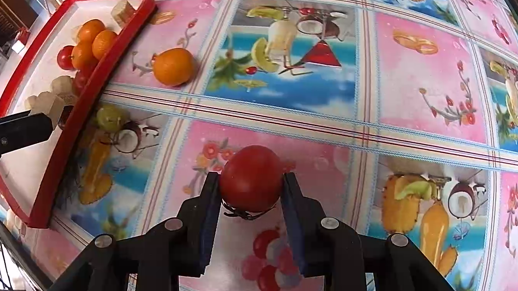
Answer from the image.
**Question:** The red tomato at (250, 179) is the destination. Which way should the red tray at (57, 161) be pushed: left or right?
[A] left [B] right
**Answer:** [B]

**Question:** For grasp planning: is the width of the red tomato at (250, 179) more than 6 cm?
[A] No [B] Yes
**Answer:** [A]

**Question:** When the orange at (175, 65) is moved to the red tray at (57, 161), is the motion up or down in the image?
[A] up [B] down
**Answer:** [B]

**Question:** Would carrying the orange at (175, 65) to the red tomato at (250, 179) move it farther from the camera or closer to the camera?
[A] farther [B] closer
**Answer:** [B]

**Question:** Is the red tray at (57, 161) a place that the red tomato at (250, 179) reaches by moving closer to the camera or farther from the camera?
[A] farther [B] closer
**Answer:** [A]

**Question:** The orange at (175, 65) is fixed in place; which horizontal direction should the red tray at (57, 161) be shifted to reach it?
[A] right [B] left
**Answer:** [A]

